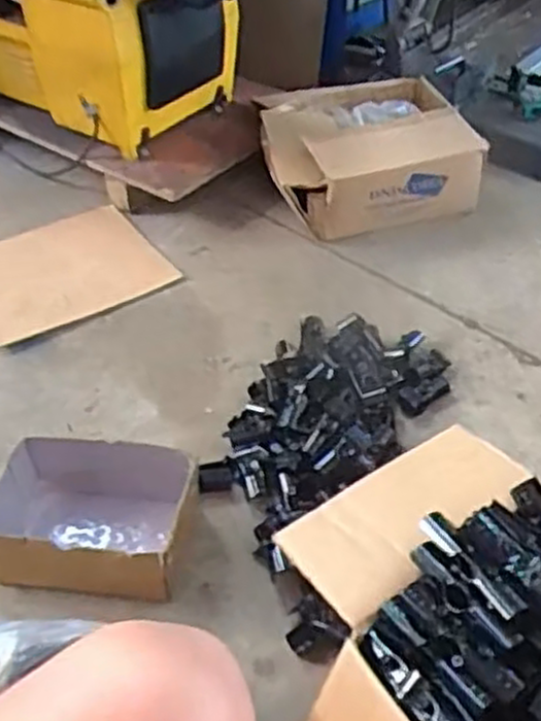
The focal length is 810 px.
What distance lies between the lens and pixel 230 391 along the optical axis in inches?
45.30

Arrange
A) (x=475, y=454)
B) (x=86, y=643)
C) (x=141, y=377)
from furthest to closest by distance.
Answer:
(x=141, y=377), (x=475, y=454), (x=86, y=643)

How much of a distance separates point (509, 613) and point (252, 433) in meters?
0.46

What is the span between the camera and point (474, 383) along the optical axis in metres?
1.15

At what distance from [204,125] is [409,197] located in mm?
420

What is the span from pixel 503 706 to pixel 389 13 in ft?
5.25

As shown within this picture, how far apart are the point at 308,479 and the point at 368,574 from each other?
0.24 meters

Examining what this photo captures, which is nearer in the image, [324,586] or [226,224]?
[324,586]

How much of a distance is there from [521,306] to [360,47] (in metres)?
0.90

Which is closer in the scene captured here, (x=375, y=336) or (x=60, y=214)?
(x=375, y=336)

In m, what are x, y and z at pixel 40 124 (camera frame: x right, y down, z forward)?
(-0.424, -0.444, 1.563)

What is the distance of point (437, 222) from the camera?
4.635 ft

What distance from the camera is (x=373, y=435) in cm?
103.9

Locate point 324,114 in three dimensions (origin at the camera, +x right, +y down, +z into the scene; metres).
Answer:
(0.101, -0.458, 1.486)

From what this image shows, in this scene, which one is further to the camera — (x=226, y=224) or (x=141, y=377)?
(x=226, y=224)

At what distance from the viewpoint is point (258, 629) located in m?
0.90

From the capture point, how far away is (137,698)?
414mm

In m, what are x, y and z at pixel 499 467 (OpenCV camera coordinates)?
(0.246, 0.114, 0.848)

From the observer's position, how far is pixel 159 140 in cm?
150.5

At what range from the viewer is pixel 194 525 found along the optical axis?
100.9 cm

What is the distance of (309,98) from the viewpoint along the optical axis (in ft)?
5.13

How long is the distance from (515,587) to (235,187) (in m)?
0.96

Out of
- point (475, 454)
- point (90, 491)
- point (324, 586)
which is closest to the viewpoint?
point (324, 586)
